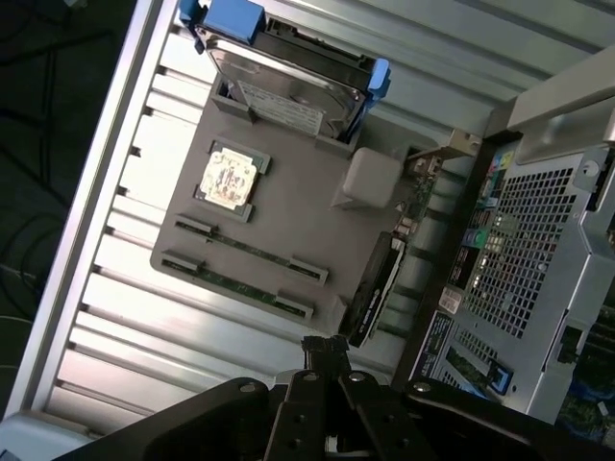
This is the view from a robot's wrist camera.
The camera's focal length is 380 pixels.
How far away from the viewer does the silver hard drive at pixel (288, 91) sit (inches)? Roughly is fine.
The camera is 9 in from the silver hard drive at pixel (288, 91).
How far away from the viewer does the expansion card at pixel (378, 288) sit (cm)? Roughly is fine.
It's about 29 cm away.
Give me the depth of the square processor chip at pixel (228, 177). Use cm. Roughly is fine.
34 cm, roughly.
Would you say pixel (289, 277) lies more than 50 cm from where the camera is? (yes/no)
No
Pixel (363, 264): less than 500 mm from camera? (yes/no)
Yes
